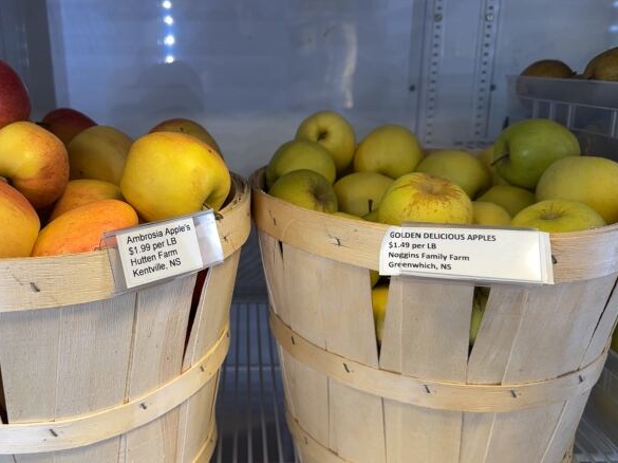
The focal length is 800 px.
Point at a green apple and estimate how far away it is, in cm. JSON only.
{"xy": [558, 217], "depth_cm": 65.8}
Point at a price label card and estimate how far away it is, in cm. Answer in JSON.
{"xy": [468, 253], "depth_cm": 58.0}
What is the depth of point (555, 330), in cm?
61.7
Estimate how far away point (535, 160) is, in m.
0.798
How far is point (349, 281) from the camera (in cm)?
63.3
